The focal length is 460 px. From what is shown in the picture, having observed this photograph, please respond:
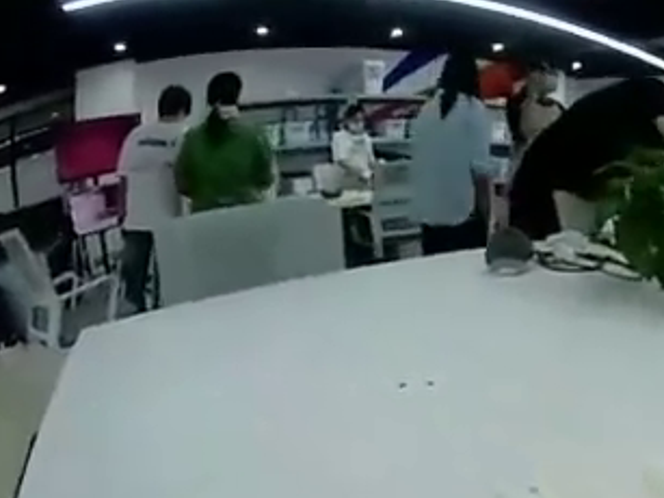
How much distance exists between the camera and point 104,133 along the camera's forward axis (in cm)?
258.7

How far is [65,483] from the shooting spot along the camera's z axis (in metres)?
0.386

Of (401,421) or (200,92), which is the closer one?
(401,421)

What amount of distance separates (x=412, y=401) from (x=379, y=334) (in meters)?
0.212

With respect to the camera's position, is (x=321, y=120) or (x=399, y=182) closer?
(x=399, y=182)

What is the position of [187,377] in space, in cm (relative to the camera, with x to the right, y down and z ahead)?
(-21.1, 16.8, 61.1)

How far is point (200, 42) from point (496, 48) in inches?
146.64

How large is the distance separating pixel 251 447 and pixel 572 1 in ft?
17.094

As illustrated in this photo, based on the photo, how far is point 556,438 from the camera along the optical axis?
0.371 m

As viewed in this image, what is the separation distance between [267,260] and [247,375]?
0.499 meters

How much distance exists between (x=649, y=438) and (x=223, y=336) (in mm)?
642

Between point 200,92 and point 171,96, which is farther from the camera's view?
point 200,92

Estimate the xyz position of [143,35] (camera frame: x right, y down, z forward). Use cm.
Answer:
(-212.1, -235.3, 427.5)

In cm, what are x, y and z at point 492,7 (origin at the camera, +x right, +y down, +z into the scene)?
(138.1, -249.5, 394.5)

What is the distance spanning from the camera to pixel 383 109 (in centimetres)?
567.2

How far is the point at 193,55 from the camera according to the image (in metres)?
4.838

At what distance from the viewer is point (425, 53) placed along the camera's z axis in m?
5.836

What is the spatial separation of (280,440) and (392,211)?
272.1cm

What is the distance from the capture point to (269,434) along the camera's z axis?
0.450 meters

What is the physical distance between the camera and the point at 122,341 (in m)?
0.802

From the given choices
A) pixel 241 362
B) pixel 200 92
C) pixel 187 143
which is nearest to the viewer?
pixel 241 362

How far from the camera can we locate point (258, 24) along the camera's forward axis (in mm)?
4681

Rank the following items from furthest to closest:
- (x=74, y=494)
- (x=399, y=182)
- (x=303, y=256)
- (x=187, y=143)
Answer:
(x=399, y=182)
(x=187, y=143)
(x=303, y=256)
(x=74, y=494)
